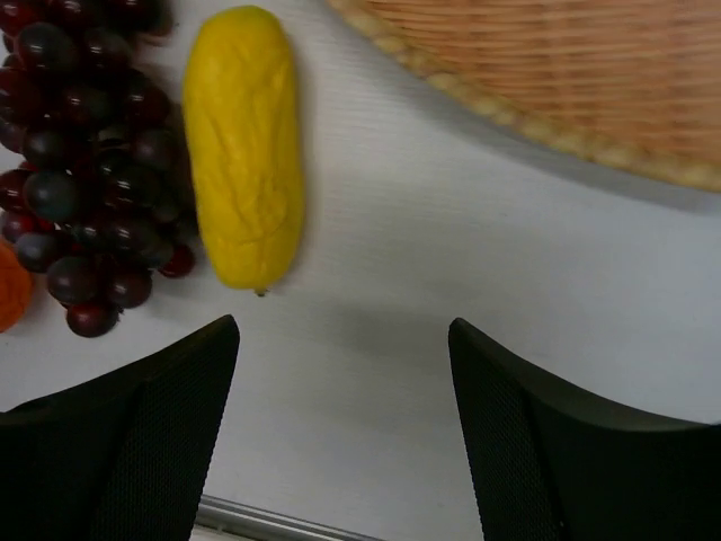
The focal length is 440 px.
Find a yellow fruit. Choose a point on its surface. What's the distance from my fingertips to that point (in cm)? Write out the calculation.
Where the fingertips would meet: pixel (342, 326), depth ≈ 14.9 cm
Yellow fruit: pixel (239, 87), depth ≈ 17.5 cm
Forward = object depth - fingertip depth = 17.5 - 14.9 = 2.6 cm
Right of the fingertips ≈ -4.2 cm
Down from the fingertips ≈ -9.2 cm
Distance = √(forward² + right² + down²) = √(2.6² + (-4.2)² + (-9.2)²) = 10.4 cm
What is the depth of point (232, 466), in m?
0.288
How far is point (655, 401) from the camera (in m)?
0.224
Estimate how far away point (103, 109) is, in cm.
18.6
